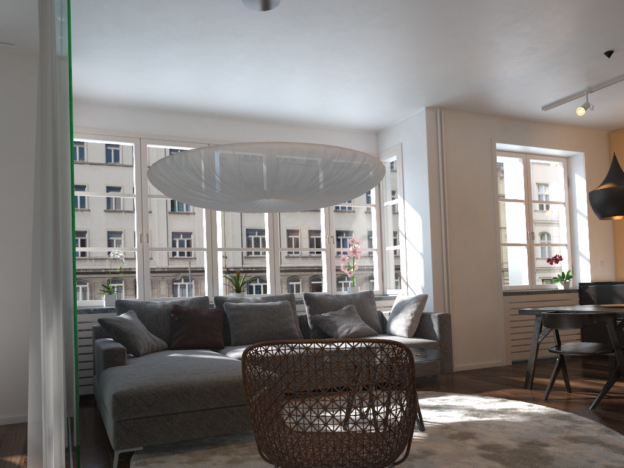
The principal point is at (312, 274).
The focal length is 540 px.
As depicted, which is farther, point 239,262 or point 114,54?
point 239,262

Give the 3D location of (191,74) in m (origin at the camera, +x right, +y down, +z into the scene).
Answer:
(-1.04, -1.71, 4.62)

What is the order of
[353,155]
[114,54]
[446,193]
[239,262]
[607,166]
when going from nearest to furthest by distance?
[353,155]
[114,54]
[446,193]
[607,166]
[239,262]

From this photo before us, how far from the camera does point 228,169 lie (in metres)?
2.77

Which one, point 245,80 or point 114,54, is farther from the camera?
point 245,80

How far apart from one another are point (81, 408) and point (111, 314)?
87 cm

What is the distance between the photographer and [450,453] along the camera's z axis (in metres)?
2.85

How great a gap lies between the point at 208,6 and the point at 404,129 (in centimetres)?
302

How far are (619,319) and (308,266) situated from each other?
49550 mm

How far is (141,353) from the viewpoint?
4.15m

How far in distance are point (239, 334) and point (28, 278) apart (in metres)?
1.73

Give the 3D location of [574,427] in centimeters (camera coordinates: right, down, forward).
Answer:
(160, 93, 329)

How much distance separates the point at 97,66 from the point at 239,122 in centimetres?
170

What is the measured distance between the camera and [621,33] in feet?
13.5

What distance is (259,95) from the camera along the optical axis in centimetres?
518

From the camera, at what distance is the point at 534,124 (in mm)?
6321

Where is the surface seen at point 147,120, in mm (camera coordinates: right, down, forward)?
(-1644, -1544, 5396)

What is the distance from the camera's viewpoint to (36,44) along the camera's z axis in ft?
13.1

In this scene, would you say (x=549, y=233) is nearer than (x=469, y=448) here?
No

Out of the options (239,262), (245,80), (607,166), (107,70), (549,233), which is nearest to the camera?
(107,70)

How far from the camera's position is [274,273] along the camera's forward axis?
5.90 m

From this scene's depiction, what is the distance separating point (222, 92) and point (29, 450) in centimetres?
364

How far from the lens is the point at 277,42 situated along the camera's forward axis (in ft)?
13.4
